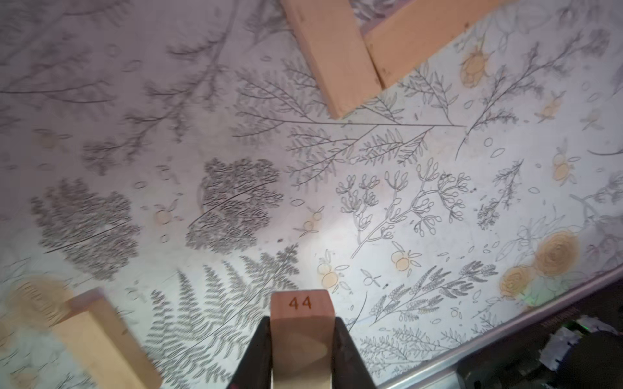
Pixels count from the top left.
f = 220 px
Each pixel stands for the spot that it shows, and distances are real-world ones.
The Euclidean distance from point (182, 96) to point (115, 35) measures 0.041 m.
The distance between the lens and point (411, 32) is 0.121 m.
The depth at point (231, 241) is 0.145 m.
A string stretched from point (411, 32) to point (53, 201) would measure 0.224 m.
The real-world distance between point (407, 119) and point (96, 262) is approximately 0.217 m.
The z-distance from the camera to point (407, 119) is 0.142 m.
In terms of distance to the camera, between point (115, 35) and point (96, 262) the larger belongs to point (96, 262).
